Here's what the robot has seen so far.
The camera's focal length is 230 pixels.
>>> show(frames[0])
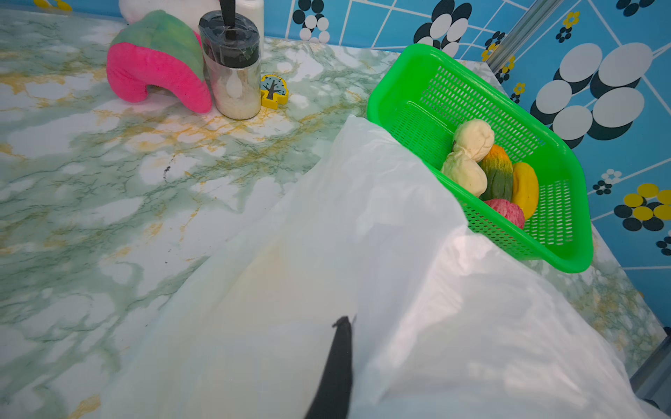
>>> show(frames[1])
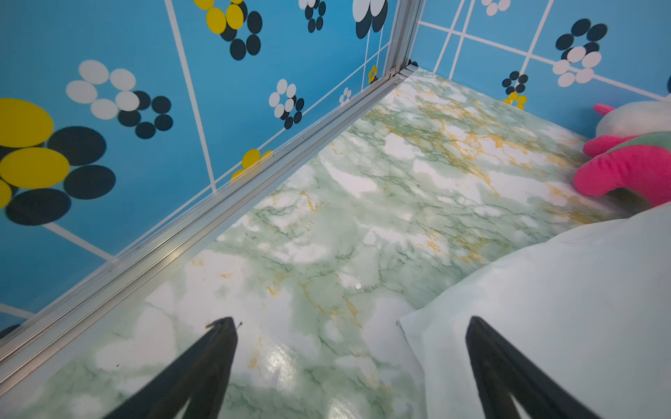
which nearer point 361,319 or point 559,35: point 361,319
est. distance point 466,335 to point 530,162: 32.0 cm
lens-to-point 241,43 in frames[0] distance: 26.7 cm
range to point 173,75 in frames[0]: 28.4 cm
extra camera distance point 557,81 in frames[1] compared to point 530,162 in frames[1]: 7.5 cm
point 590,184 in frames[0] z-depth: 57.6 cm
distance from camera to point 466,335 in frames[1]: 9.2 cm
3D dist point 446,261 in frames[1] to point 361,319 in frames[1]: 9.3 cm
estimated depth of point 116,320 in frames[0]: 22.1 cm
